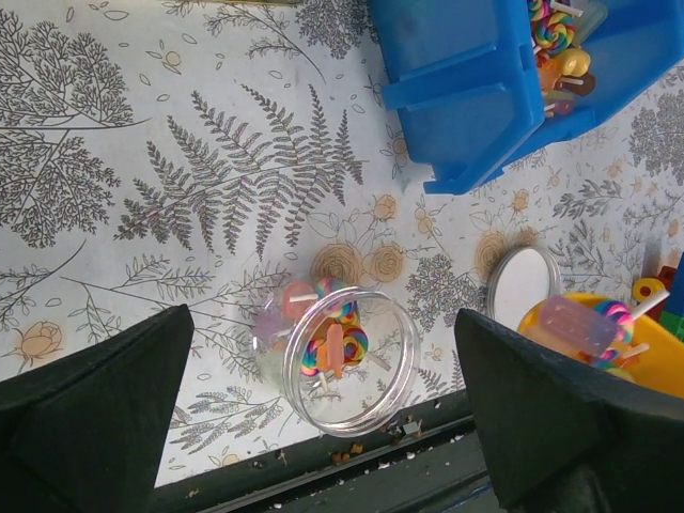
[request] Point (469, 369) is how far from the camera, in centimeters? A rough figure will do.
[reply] approx. 14 centimeters
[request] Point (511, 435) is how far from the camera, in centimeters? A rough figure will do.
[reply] approx. 10 centimeters
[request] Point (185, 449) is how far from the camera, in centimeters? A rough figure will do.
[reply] approx. 27 centimeters
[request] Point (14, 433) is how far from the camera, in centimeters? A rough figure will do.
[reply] approx. 6 centimeters
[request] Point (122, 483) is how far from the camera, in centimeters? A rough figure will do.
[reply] approx. 10 centimeters
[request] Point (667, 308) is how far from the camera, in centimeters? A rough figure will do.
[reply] approx. 48 centimeters
